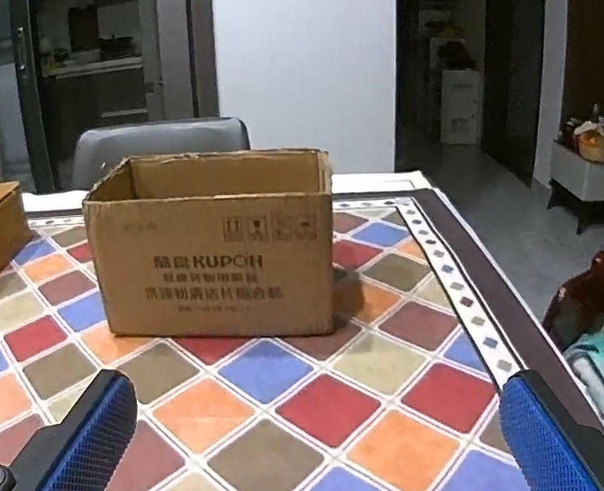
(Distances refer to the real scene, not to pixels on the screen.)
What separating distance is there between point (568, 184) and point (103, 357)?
2.418m

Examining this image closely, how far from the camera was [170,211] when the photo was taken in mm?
419

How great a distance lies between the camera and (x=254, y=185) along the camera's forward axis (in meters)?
0.556

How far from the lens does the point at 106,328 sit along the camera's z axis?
50.1cm

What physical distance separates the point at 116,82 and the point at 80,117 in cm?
39.2

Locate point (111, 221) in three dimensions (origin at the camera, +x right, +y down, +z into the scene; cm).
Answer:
(-17.0, -2.1, 42.4)

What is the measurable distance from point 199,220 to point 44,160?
5.269ft

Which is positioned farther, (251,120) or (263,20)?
(251,120)

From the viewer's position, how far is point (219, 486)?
323 mm

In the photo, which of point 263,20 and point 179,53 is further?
point 179,53

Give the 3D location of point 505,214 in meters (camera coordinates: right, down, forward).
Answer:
(1.074, -0.158, 2.480)

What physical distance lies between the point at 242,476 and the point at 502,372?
242 mm

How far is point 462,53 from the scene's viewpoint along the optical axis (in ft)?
11.439

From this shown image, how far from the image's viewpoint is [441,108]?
3510mm

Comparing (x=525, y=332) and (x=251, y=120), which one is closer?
(x=525, y=332)

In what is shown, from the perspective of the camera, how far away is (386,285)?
56.2 cm

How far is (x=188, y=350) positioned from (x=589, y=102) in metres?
2.583

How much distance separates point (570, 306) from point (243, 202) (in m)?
0.471

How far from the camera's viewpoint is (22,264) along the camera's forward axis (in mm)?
636

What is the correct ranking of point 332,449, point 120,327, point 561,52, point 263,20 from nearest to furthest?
1. point 332,449
2. point 120,327
3. point 263,20
4. point 561,52

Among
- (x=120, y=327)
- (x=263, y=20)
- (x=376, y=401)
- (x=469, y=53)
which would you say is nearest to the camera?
(x=376, y=401)

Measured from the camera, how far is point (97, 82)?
3313 mm

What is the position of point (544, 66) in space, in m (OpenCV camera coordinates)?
(1.375, -1.011, 2.468)
